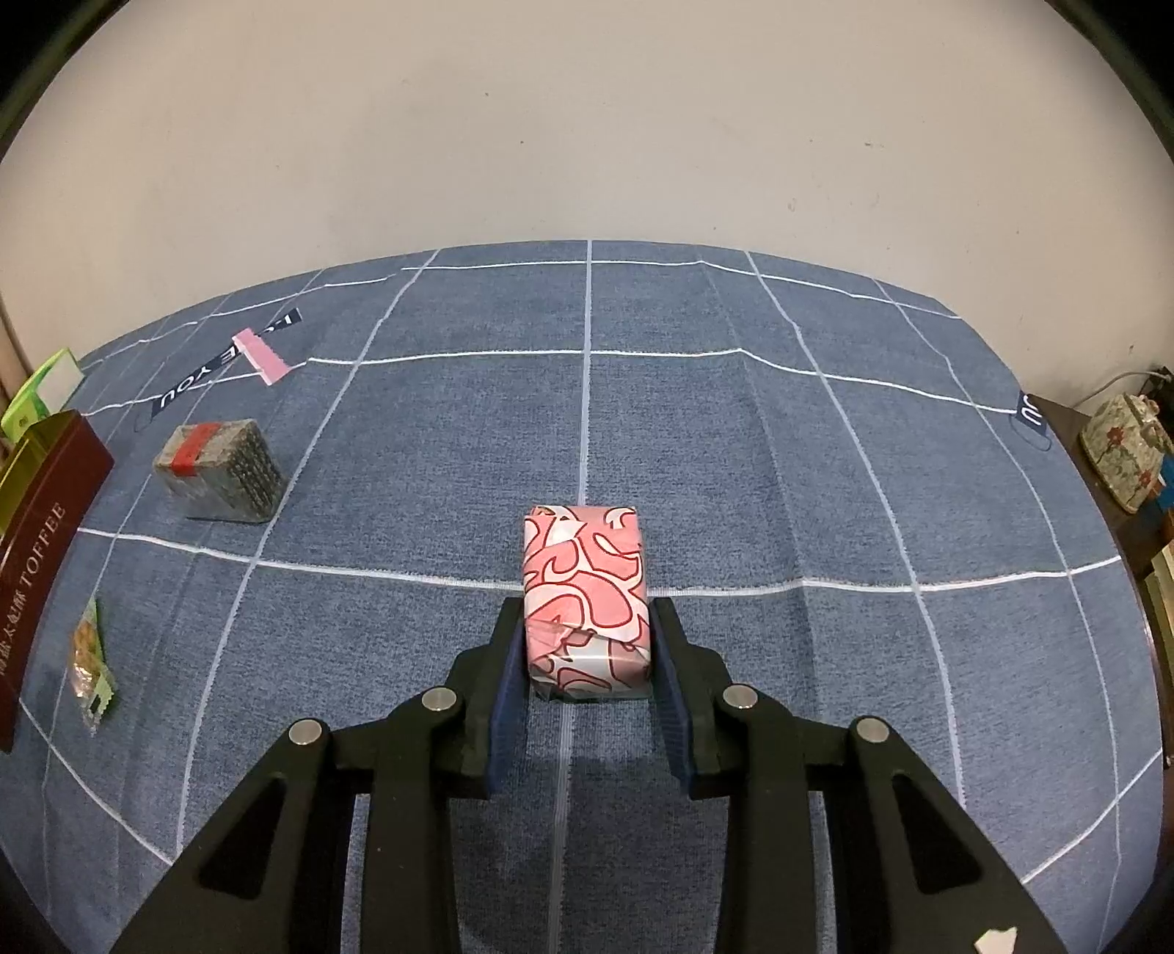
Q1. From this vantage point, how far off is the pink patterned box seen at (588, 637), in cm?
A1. 10.2 centimeters or so.

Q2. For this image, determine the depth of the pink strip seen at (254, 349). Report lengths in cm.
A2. 24.2 centimeters.

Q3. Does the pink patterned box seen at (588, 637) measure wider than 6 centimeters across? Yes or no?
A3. No

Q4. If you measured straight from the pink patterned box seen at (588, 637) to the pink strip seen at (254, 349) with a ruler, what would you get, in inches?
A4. Somewhere around 12.0 inches.

